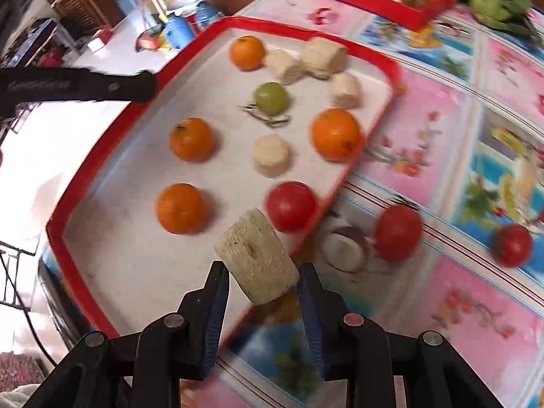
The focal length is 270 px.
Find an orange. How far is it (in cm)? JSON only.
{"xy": [335, 132], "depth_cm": 16.4}
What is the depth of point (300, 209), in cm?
15.7
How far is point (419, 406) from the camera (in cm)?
4.6
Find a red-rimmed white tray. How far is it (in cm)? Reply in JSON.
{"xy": [128, 273], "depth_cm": 19.4}
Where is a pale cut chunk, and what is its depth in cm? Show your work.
Location: (250, 247)
Edge pixels: (233, 224), (281, 294)
Size in the image = sqrt((281 - 233)^2 + (294 - 224)^2) = 85 px
Actual size: about 3.4 cm
Depth = focal length * actual size / size in the image = 270 * 3.4 / 85 = 10.8 cm
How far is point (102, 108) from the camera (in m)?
1.727
